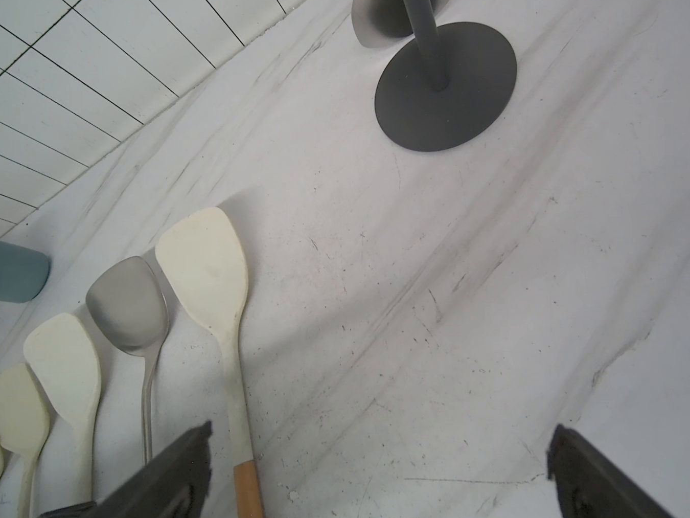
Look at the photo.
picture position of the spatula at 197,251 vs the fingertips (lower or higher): Higher.
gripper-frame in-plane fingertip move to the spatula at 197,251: 194 mm left and 71 mm down.
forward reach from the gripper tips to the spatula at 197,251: 252 mm.
